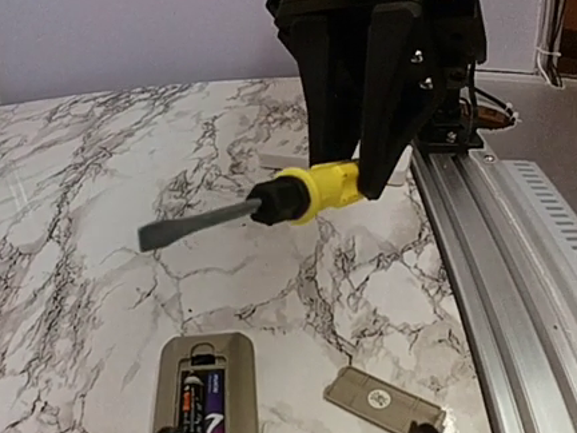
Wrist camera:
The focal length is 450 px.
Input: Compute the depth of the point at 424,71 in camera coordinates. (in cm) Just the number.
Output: 19.4
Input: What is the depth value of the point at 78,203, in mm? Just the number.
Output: 387
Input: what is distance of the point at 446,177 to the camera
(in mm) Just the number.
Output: 389
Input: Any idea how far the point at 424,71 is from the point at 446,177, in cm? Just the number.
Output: 21.3
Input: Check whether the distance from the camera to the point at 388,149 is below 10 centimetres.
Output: No.
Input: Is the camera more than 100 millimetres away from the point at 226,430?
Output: Yes.
